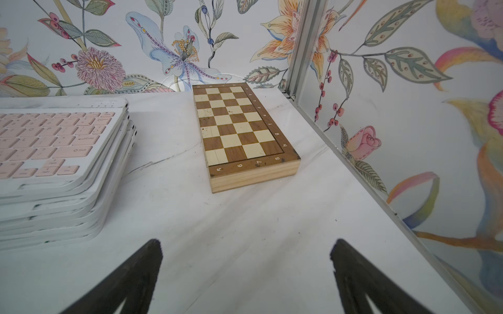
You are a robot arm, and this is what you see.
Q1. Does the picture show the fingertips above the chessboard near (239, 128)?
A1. No.

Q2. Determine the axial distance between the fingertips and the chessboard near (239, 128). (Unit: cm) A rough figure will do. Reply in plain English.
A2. The gripper's remaining advance to be level with the chessboard near (239, 128) is 20cm.

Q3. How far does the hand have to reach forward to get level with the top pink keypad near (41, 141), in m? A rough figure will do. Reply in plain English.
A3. The along-axis distance from the fingertips to the top pink keypad near (41, 141) works out to 0.10m.

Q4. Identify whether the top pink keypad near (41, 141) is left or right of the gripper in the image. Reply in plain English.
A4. In the photo, the top pink keypad near (41, 141) is found to the left of the gripper.

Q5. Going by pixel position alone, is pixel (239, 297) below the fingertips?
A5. Yes.

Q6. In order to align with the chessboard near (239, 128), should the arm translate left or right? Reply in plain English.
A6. The side of the gripper that the chessboard near (239, 128) is on is the left.

